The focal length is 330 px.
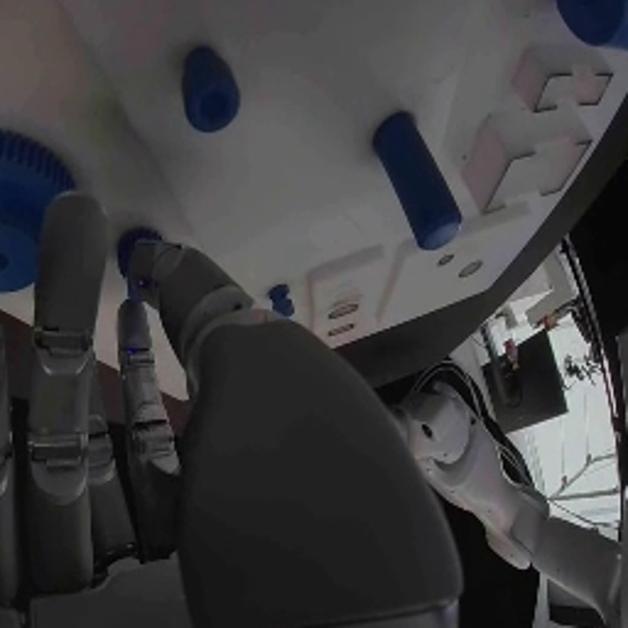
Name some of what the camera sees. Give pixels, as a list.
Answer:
- small blue peg (138, 248)

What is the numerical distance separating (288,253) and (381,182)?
0.07 metres

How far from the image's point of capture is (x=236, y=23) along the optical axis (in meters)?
0.07

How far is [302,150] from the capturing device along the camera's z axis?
11.1 centimetres

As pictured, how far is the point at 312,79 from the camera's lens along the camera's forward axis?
9.0cm

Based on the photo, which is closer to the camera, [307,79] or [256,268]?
[307,79]

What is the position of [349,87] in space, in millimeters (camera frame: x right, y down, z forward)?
(14, -55, 96)

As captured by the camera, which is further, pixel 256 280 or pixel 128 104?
pixel 256 280

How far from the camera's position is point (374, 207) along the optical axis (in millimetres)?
179

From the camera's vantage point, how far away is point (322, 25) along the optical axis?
0.253 feet

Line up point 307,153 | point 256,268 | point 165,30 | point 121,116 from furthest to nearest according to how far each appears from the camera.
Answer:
1. point 256,268
2. point 307,153
3. point 121,116
4. point 165,30

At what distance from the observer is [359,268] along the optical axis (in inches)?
8.59

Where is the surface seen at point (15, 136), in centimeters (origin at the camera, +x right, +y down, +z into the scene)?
(-8.4, -4.8, 6.6)

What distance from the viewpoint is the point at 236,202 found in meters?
0.12

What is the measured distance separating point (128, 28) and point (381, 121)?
84mm

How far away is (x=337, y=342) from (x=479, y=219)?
0.16 m

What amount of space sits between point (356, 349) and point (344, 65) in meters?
0.34

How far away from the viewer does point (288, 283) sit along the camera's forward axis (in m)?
0.21
